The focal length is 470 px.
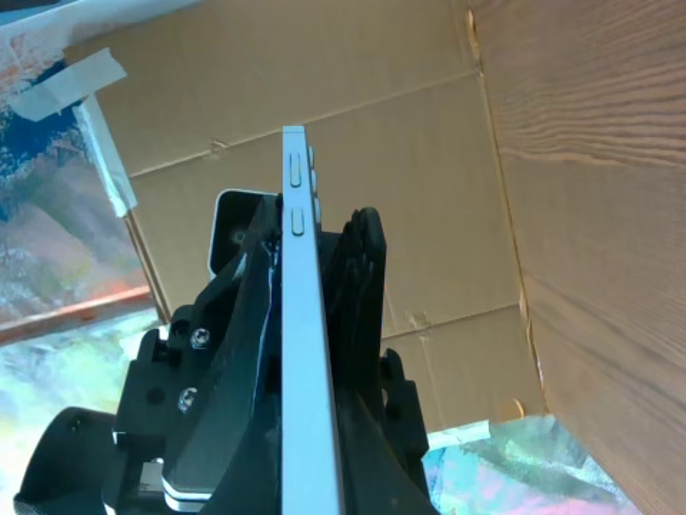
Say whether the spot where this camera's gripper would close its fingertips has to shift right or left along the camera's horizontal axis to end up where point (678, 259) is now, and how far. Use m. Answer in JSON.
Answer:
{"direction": "right", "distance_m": 0.290}

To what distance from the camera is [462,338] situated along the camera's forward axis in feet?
2.704

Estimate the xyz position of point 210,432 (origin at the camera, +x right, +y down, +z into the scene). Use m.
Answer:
(-0.032, 0.043, 0.111)

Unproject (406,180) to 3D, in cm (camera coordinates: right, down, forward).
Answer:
(9.8, -12.1, 74.6)

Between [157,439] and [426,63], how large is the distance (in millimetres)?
683

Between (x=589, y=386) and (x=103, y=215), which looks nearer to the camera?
(x=589, y=386)

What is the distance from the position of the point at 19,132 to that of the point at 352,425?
2.726 ft

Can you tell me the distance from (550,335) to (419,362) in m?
0.216

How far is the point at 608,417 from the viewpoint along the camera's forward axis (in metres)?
0.623

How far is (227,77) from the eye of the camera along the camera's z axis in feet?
2.262

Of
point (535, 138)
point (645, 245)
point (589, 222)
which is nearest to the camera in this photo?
point (645, 245)

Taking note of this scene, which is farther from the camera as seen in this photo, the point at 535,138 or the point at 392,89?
the point at 392,89

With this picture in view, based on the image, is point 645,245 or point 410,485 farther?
point 645,245

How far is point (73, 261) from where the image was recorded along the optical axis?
748 millimetres

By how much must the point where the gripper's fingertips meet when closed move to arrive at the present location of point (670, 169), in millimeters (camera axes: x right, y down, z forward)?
(270, -105, 301)

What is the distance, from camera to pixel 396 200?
2.475 ft

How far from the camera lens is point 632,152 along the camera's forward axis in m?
0.435

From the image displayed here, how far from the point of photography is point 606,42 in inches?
16.71

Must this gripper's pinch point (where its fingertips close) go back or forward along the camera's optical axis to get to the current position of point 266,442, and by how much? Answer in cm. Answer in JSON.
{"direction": "back", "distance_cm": 2.1}

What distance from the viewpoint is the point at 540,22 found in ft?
1.689

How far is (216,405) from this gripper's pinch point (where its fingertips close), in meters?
0.027

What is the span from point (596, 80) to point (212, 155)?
514mm

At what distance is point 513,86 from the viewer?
2.036 ft

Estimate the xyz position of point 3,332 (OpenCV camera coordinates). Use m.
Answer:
(-0.611, 0.136, 0.773)

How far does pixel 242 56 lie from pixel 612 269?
0.562 m

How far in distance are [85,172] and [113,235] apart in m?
0.111

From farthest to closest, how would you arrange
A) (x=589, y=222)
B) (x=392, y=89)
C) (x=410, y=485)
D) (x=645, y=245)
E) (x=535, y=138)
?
(x=392, y=89)
(x=535, y=138)
(x=589, y=222)
(x=645, y=245)
(x=410, y=485)
